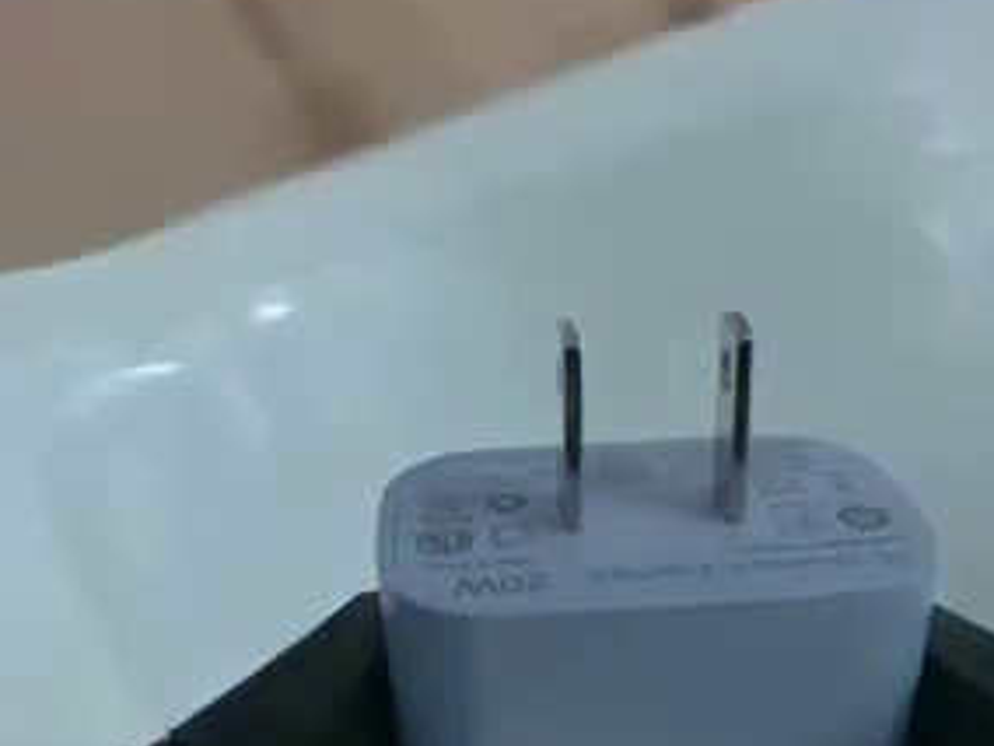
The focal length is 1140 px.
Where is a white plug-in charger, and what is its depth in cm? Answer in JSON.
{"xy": [663, 593], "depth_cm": 7.8}
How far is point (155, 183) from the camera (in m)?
0.203
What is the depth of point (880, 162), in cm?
20.7
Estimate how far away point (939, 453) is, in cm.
21.2
